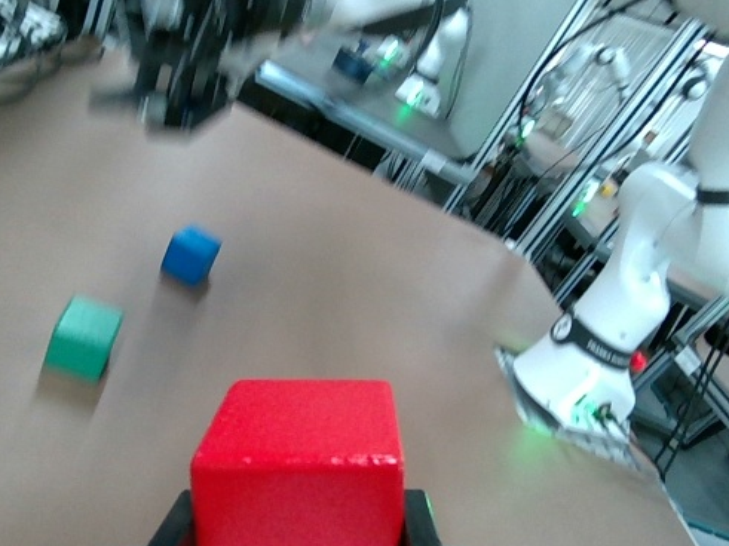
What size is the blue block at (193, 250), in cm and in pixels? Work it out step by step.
Real span ≈ 7.1 cm
Endpoints: (178, 280), (203, 231)
Span in pixels = sqrt((203 - 178)^2 + (280 - 231)^2) = 55 px
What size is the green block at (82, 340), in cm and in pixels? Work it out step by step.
Real span ≈ 6.9 cm
Endpoints: (72, 372), (95, 302)
Span in pixels = sqrt((95 - 72)^2 + (372 - 302)^2) = 74 px
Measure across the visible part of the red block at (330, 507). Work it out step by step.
Real span ≈ 4.9 cm
Endpoints: (195, 507), (403, 507)
Span in pixels = 403 - 195 = 208 px
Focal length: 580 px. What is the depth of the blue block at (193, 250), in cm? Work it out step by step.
Depth = focal length * real span / span in pixels = 580 * 7.1 / 55 = 74.9 cm
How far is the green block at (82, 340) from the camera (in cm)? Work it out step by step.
Depth = focal length * real span / span in pixels = 580 * 6.9 / 74 = 54.1 cm
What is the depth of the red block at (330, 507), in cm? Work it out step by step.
Depth = focal length * real span / span in pixels = 580 * 4.9 / 208 = 13.7 cm
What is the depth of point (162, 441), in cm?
53.0
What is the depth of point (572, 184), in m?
1.609
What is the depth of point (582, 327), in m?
0.903
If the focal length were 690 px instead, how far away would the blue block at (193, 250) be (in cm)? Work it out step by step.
Depth = focal length * real span / span in pixels = 690 * 7.1 / 55 = 89.1 cm
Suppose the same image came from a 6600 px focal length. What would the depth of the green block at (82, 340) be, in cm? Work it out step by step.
Depth = focal length * real span / span in pixels = 6600 * 6.9 / 74 = 615.4 cm
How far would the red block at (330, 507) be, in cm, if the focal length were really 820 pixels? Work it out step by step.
Depth = focal length * real span / span in pixels = 820 * 4.9 / 208 = 19.3 cm
